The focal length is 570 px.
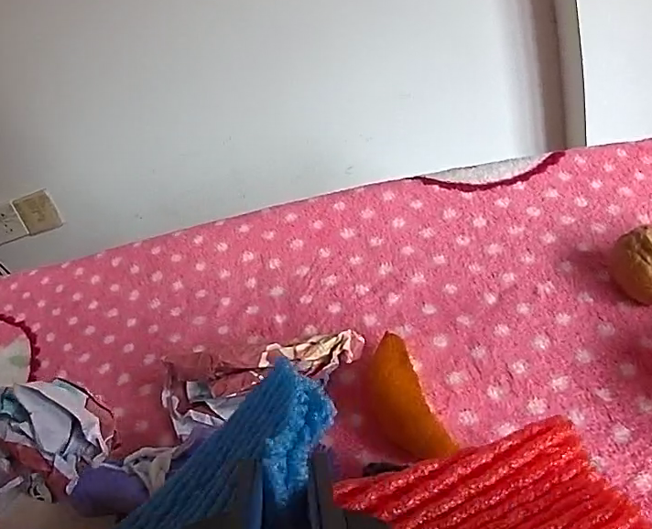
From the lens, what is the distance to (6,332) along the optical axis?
1.031ft

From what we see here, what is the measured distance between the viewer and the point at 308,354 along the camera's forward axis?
21.4 centimetres

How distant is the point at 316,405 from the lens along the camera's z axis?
0.430 ft

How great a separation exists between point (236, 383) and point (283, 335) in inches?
1.96

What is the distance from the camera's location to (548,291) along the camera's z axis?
24.3cm

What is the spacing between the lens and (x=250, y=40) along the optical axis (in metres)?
0.870

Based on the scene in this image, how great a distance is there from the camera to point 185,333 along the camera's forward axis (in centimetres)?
28.0

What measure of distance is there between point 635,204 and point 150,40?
81.4 cm

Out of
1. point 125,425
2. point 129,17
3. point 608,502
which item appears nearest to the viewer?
point 608,502

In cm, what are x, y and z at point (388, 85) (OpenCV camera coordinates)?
(10.9, -30.7, 92.8)

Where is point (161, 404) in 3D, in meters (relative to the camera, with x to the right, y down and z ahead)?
(-0.075, 0.063, 0.246)

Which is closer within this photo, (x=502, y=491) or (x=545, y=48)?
(x=502, y=491)

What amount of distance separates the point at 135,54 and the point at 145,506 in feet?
2.893

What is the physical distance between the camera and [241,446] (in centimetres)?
13.0

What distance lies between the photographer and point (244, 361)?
0.711 ft

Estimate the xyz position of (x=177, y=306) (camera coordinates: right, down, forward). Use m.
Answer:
(-0.081, 0.022, 0.299)

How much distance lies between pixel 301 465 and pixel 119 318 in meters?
0.220

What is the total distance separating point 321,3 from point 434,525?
866mm

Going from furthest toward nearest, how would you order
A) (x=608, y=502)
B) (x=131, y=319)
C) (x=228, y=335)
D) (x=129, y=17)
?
(x=129, y=17), (x=131, y=319), (x=228, y=335), (x=608, y=502)

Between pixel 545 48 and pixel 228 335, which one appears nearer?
pixel 228 335

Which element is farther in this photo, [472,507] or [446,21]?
[446,21]

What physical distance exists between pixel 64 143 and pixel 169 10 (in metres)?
0.321

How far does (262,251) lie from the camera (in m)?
0.311
